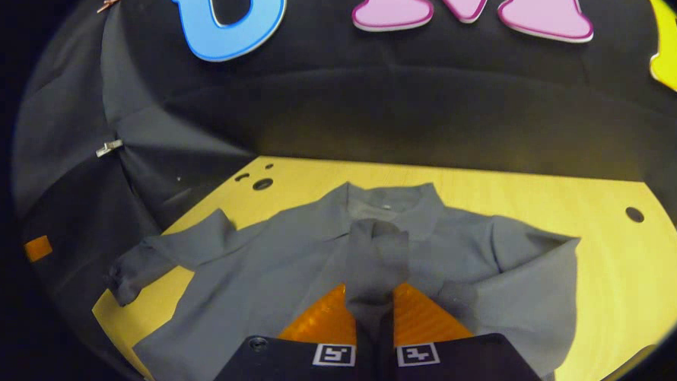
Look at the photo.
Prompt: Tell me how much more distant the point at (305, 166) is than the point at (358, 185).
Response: My estimate is 12.6 centimeters.

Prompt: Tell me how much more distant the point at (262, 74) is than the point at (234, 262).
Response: My estimate is 7.4 centimeters.

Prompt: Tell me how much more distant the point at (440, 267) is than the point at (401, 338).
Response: My estimate is 21.5 centimeters.

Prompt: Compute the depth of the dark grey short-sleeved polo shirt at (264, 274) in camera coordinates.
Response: About 33.2 centimeters.

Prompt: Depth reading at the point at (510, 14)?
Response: 18.0 centimeters from the camera.

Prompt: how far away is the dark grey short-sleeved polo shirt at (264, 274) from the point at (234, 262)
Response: It's about 5.9 centimeters.

